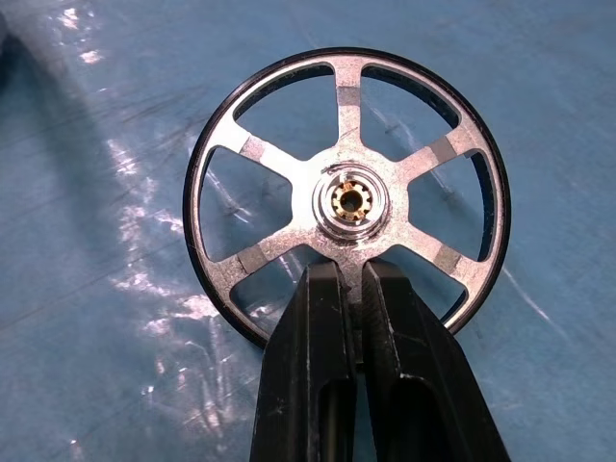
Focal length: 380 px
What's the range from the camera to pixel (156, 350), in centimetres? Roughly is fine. 11 centimetres.
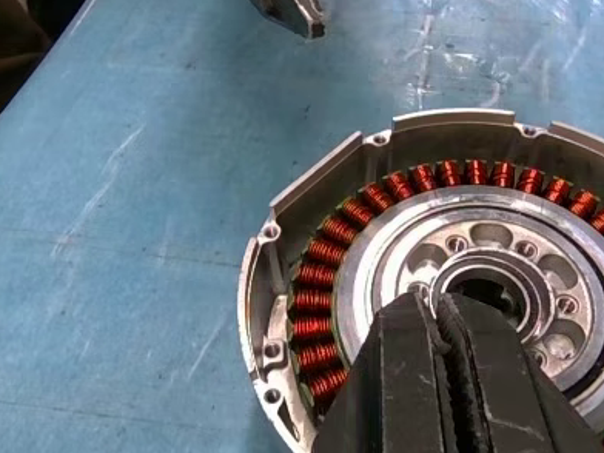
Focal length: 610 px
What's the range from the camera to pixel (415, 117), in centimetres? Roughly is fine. 14 centimetres.
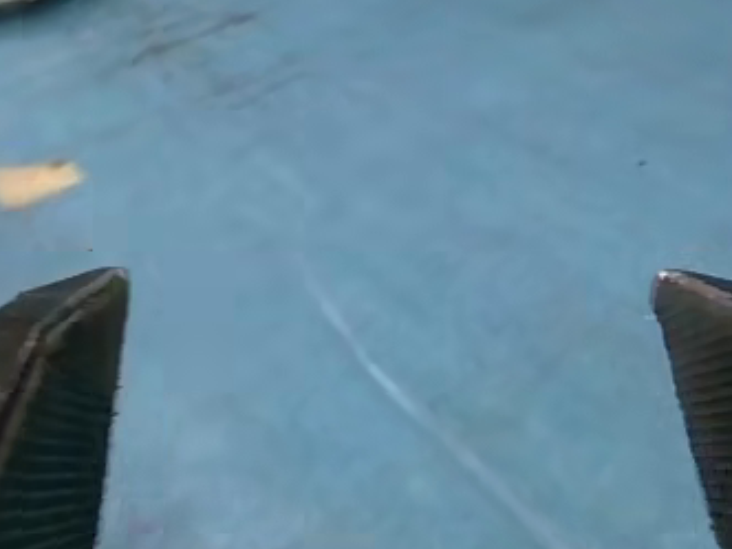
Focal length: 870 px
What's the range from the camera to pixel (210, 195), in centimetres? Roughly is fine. 25 centimetres.
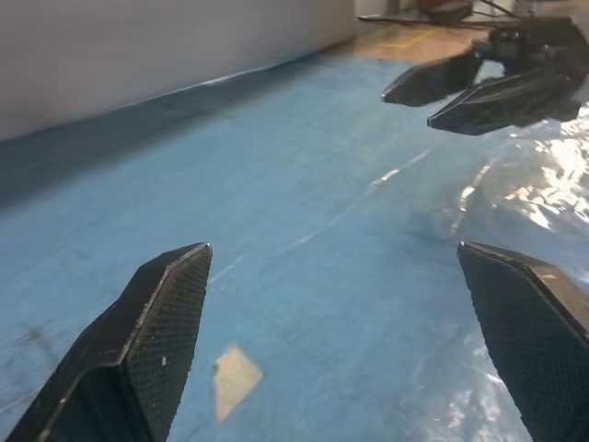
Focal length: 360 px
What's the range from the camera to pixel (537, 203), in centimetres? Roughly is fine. 27 centimetres.
